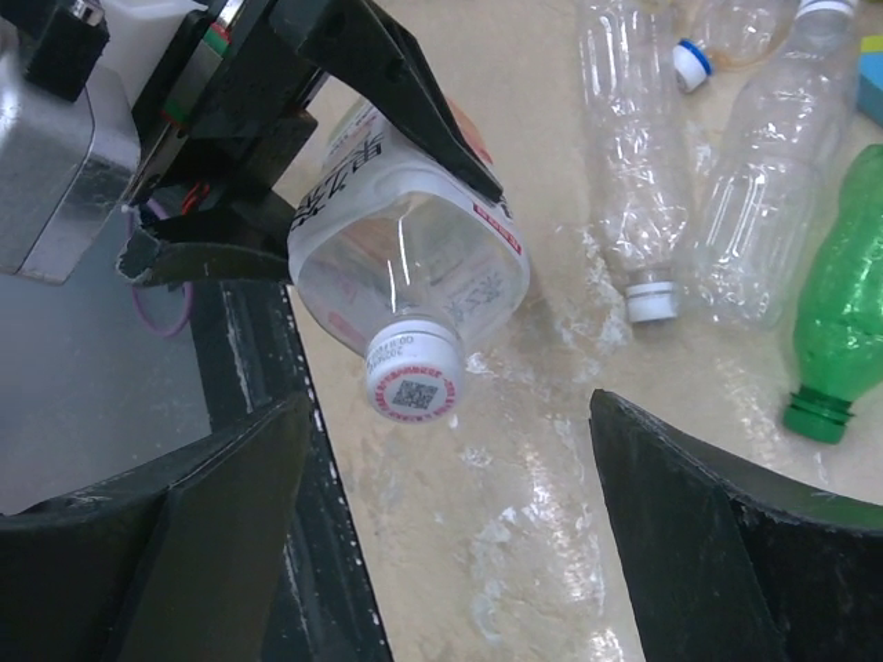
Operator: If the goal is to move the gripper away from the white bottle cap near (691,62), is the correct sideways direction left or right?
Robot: left
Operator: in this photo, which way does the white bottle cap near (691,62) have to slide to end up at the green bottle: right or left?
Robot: right
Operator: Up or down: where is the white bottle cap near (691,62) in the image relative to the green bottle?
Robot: up
